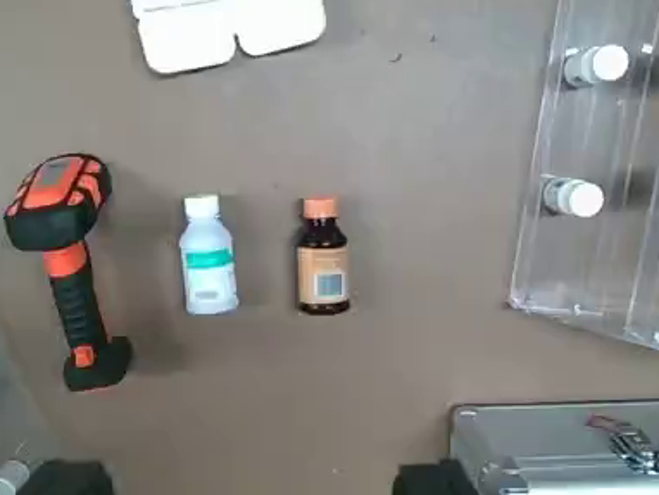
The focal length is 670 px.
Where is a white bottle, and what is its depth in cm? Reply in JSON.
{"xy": [206, 242], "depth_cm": 55.2}
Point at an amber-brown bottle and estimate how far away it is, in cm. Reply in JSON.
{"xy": [320, 247], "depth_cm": 55.5}
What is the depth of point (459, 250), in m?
0.596
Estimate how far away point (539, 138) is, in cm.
57.5
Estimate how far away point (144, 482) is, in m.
0.641
